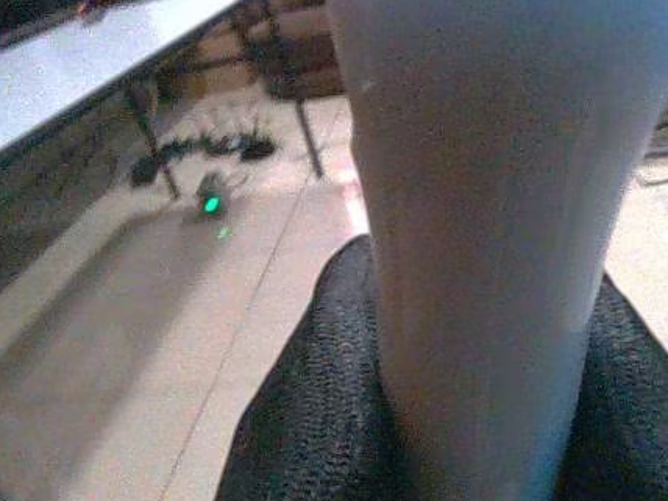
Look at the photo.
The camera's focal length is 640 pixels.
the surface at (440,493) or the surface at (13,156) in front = the surface at (440,493)
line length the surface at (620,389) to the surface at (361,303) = 0.027 m
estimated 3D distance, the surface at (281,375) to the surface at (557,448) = 0.030 m
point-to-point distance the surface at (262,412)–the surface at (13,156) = 0.869 m
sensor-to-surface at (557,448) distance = 0.061 m
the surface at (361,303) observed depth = 0.069 m
